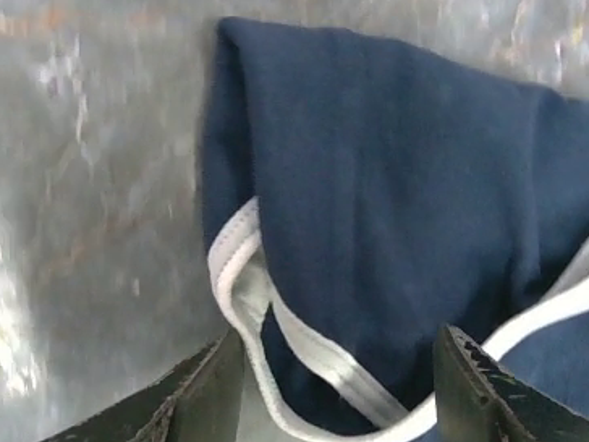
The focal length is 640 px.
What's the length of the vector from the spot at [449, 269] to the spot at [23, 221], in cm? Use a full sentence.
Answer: The segment joining the spot at [449, 269] and the spot at [23, 221] has a length of 9.7 centimetres.
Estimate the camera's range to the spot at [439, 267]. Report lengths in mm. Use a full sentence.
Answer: The camera is separated from the spot at [439, 267] by 154 millimetres.
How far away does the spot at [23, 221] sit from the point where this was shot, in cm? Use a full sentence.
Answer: From the lens, the spot at [23, 221] is about 13.6 centimetres away.
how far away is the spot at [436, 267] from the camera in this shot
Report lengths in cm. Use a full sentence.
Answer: From where the picture was taken, the spot at [436, 267] is about 15.4 centimetres away.
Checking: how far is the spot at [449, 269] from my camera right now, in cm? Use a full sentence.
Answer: The spot at [449, 269] sits 15.5 centimetres from the camera.
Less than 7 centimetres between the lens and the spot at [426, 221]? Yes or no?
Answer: no
